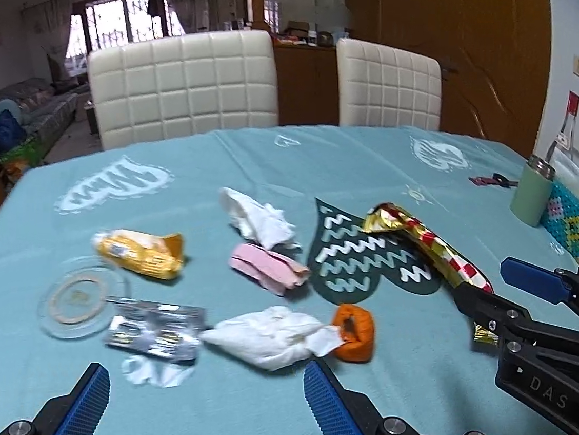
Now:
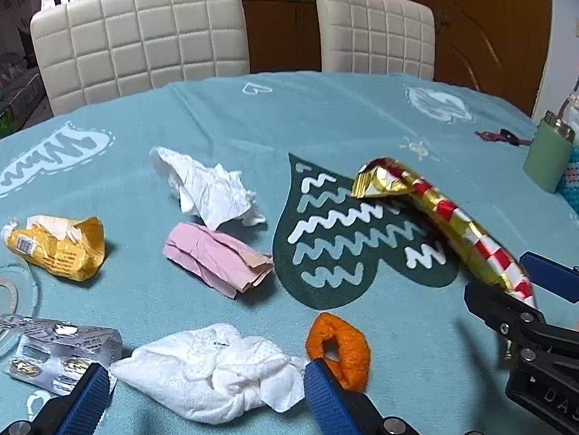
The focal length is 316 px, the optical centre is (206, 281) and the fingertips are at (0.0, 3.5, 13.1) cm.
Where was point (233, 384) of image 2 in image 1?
[290, 338]
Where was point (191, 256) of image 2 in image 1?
[252, 265]
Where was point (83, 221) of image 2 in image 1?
[167, 237]
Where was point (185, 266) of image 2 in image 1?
[247, 273]
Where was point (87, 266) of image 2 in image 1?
[173, 269]
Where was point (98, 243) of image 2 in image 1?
[178, 254]
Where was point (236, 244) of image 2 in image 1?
[284, 258]
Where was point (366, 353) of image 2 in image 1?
[372, 328]
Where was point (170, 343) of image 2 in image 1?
[241, 319]
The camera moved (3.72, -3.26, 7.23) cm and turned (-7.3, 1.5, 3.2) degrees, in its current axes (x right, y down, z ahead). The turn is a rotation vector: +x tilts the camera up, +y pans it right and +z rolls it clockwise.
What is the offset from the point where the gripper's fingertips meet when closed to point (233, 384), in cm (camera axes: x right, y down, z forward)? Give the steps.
Same point in image 1: (290, 338)
Lens distortion: small
Corrected for the turn = (290, 338) rotated by (7.3, -1.5, -3.2) degrees = (282, 293)
Shift in y = 293 - 384 = -91 px
Pixels from centre = 293 - 281 = 12 px
Depth = (focal length * move down - pixels from centre * move ahead) / shift = (316 * (-3.26) - 12 * 7.23) / (-91) = (-1030.16 - 86.76) / (-91) = -1116.92 / (-91) = 12.3 cm
Right of the camera ~ 1.1 cm
Down from the camera ~ 4.2 cm
Offset = (right, down, depth) - fingertips = (1.1, 4.2, 12.3) - (0.0, 3.5, 13.1) = (1.1, 0.7, -0.8) cm
Between the fingers? yes
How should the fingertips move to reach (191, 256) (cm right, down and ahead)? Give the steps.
Same point in image 1: (252, 265)
Lens distortion: small
Corrected for the turn = (252, 265) rotated by (7.3, -1.5, -3.2) degrees = (242, 222)
Shift in x = 242 - 191 = 51 px
Pixels from centre = 242 - 206 = 36 px
Depth = (focal length * move right - pixels from centre * move ahead) / shift = (316 * 3.72 - 36 * 7.23) / 51 = (1175.52 - 260.28) / 51 = 915.24 / 51 = 17.9 cm
Right of the camera = (x - centre x) * depth / focal length = (191 - 206) * 17.9 / 316 = -0.8 cm
Down from the camera = (y - centre y) * depth / focal length = (256 - 281) * 17.9 / 316 = -1.4 cm
Offset = (right, down, depth) - fingertips = (-0.8, -1.4, 17.9) - (0.0, 3.5, 13.1) = (-0.8, -4.9, 4.8) cm
Between the fingers? no
